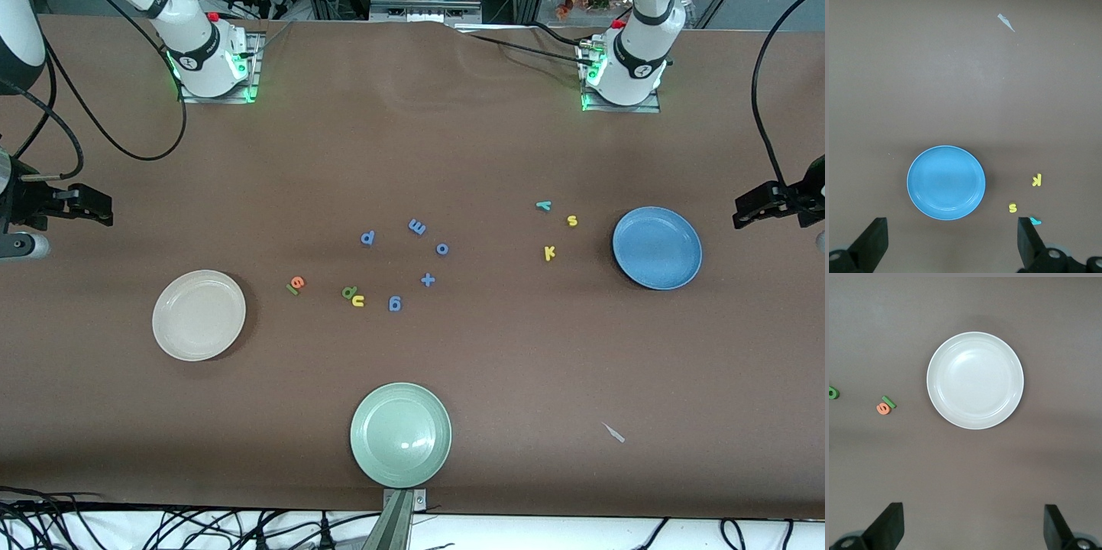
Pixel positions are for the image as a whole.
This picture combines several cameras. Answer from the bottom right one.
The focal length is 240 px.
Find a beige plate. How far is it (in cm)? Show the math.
Location: (975, 380)
Opposite edges: (926, 380), (1024, 380)
Size in the image = 1024 - 926 = 98 px
True size ≈ 19.9 cm
Depth = focal length · true size / size in the image = 240 · 19.9 / 98 = 48.7 cm
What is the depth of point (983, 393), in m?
0.52
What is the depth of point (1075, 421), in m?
0.54
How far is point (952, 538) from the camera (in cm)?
61.3
